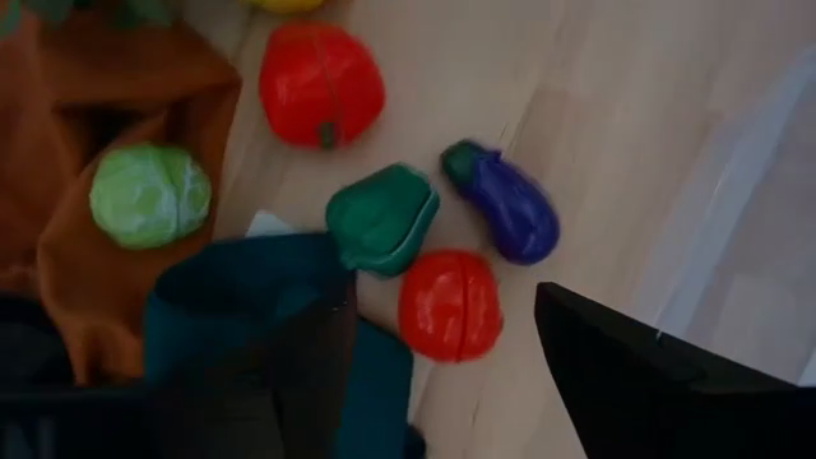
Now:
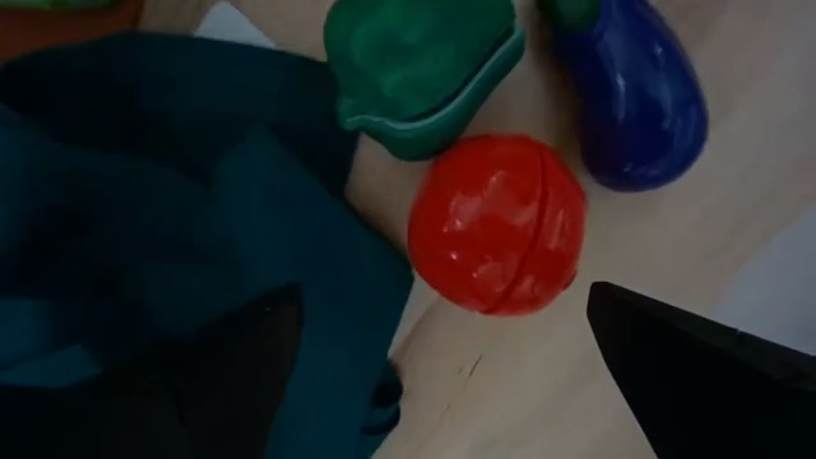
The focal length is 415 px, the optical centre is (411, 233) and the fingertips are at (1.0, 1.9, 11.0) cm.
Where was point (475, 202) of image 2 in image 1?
[430, 296]
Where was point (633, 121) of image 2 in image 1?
[515, 227]
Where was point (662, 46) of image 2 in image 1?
[516, 185]
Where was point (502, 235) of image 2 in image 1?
[451, 309]
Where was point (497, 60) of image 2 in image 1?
[425, 211]
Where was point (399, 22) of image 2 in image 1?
[366, 207]
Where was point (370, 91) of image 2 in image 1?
[357, 245]
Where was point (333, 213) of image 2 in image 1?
[353, 332]
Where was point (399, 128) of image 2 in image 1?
[378, 263]
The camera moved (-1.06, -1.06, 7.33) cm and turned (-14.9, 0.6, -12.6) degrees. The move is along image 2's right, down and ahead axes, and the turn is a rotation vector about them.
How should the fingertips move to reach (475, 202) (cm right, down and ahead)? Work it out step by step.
Match in image 1: (430, 296)
Lens distortion: small
Corrected for the turn = (430, 296) rotated by (14.9, -0.6, 12.6) degrees = (423, 190)
Disparity in x = 423 − 475 = -52 px
Pixels from centre = 423 − 411 = 12 px
Depth = (focal length × move right − pixels from centre × move ahead) ÷ disparity = (415 × (-1.06) − 12 × 7.33) ÷ (-52) = (-439.9 − 87.96) ÷ (-52) = -527.86 ÷ (-52) = 10.2 cm
Right of the camera = (x − centre x) × depth ÷ focal length = (475 − 411) × 10.2 ÷ 415 = 1.6 cm
Down from the camera = (y − centre y) × depth ÷ focal length = (202 − 233) × 10.2 ÷ 415 = -0.8 cm
Offset = (right, down, depth) − fingertips = (1.6, -0.8, 10.2) − (1.0, 1.9, 11.0) = (0.6, -2.7, -0.8) cm
Would the fingertips close on that exact spot? no
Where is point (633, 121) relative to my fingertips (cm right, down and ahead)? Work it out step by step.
Match in image 1: (515, 227)
Lens distortion: small
Corrected for the turn = (515, 227) rotated by (14.9, -0.6, 12.6) degrees = (524, 141)
Disparity in x = 524 − 633 = -109 px
Pixels from centre = 524 − 411 = 113 px
Depth = (focal length × move right − pixels from centre × move ahead) ÷ disparity = (415 × (-1.06) − 113 × 7.33) ÷ (-109) = (-439.9 − 828.29) ÷ (-109) = -1268.19 ÷ (-109) = 11.6 cm
Right of the camera = (x − centre x) × depth ÷ focal length = (633 − 411) × 11.6 ÷ 415 = 6.2 cm
Down from the camera = (y − centre y) × depth ÷ focal length = (121 − 233) × 11.6 ÷ 415 = -3.1 cm
Offset = (right, down, depth) − fingertips = (6.2, -3.1, 11.6) − (1.0, 1.9, 11.0) = (5.2, -5.0, 0.6) cm
Would the fingertips close on that exact spot? no
